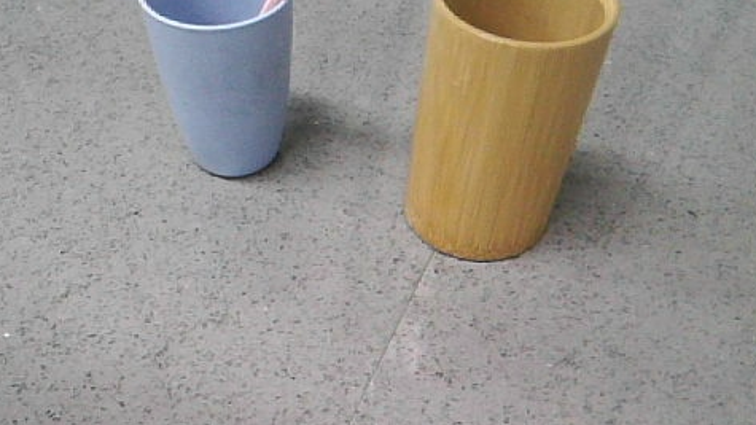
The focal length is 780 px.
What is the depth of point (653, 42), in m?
0.552
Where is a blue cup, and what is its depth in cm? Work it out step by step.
Location: (222, 58)
Endpoints: (160, 78), (290, 44)
Apparent size = sqrt((290 - 160)^2 + (78 - 44)^2) = 134 px
Real size: about 7.1 cm
Distance from the camera = focal length * real size / apparent size = 780 * 7.1 / 134 = 41.3 cm
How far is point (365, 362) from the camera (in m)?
0.382
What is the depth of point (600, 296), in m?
0.407
